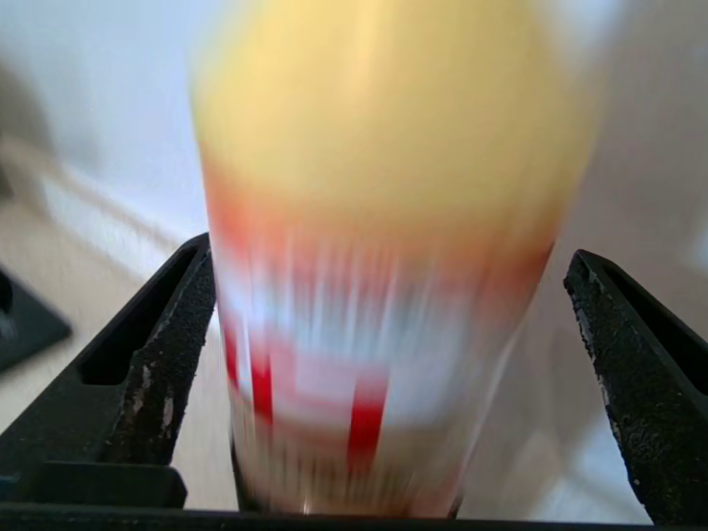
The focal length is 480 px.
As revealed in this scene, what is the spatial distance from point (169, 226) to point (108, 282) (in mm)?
68

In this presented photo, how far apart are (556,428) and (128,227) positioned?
0.933ft

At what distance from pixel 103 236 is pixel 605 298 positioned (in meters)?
0.34

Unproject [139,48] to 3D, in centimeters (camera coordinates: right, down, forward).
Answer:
(-12.4, -12.5, 27.4)

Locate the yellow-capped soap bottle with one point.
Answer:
[380,259]

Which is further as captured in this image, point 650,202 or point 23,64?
point 23,64

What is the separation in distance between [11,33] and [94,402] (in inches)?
15.17

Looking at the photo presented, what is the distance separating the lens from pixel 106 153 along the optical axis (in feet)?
1.08

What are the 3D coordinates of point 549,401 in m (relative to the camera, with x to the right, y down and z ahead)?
(0.086, 0.060, 0.210)

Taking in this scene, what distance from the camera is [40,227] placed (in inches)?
15.09

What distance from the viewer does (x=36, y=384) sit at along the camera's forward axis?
26.1 centimetres

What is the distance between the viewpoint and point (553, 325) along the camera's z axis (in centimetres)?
19.8

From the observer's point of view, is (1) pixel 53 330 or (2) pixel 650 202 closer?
(2) pixel 650 202

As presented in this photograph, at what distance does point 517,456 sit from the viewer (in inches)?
8.70

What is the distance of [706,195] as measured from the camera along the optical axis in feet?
0.50

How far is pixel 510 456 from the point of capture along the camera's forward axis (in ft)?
0.73

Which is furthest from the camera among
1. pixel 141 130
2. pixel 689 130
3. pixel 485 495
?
pixel 141 130

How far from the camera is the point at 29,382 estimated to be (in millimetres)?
261
